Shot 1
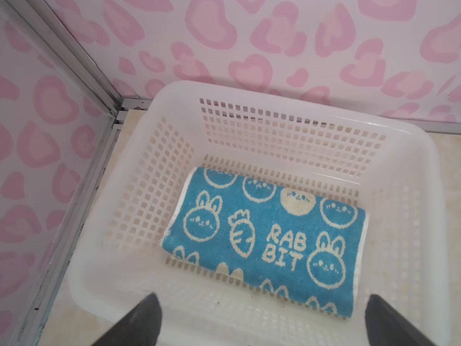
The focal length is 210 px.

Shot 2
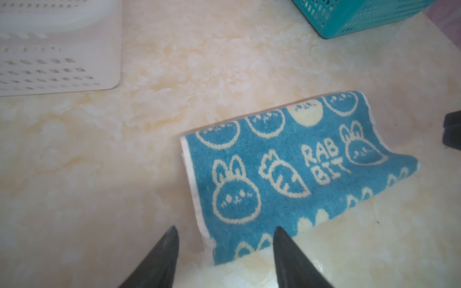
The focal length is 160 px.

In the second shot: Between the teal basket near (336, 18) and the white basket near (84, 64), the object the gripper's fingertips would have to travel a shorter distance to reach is the white basket.
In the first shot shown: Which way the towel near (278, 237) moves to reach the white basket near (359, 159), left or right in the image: right.
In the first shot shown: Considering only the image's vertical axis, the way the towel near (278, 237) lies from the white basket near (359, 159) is down.
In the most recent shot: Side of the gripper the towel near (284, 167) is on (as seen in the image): right
